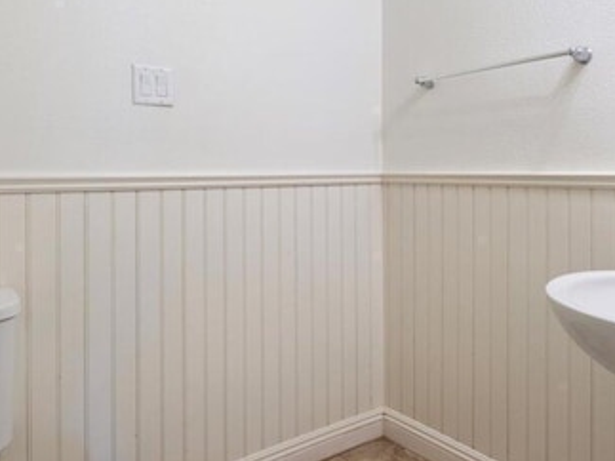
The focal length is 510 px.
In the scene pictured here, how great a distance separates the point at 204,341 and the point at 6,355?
0.55 m

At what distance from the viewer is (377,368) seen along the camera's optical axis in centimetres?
208

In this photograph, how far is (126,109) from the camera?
1.48 meters

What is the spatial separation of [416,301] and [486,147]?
64 cm

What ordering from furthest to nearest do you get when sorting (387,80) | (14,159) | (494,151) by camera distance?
(387,80) → (494,151) → (14,159)

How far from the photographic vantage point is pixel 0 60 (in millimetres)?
1314

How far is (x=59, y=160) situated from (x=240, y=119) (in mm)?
541

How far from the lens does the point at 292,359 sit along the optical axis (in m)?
1.86

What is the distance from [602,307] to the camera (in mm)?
1058

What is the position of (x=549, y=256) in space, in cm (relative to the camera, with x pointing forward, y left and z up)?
(147, -71, -7)

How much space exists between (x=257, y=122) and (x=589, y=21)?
1051 millimetres

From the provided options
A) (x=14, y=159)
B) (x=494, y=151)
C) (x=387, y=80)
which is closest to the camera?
(x=14, y=159)

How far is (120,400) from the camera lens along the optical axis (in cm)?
155

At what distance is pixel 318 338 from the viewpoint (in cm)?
191

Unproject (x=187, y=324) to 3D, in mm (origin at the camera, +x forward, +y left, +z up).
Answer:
(1641, 357, -276)

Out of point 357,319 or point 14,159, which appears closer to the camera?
point 14,159

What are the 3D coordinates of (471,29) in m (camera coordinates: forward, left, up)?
(1.63, -0.56, 0.68)

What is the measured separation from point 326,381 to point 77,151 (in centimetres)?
116

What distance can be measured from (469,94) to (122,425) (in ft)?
4.80

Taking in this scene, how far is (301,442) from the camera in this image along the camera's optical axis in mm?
1897

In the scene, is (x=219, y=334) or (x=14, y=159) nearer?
(x=14, y=159)

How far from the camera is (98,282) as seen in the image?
4.89 ft

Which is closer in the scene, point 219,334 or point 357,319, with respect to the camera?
point 219,334
